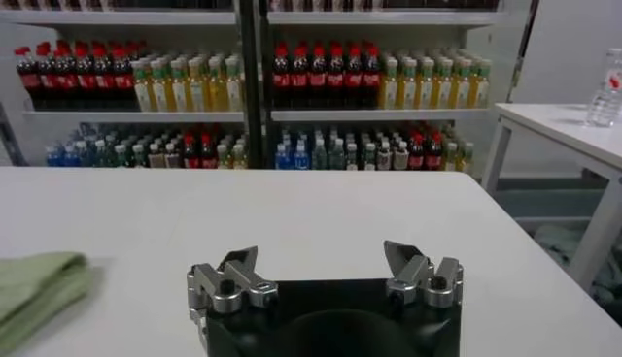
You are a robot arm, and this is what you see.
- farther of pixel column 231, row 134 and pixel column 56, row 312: pixel column 231, row 134
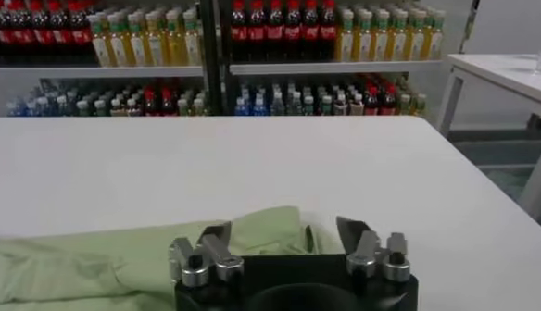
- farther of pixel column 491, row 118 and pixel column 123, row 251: pixel column 491, row 118
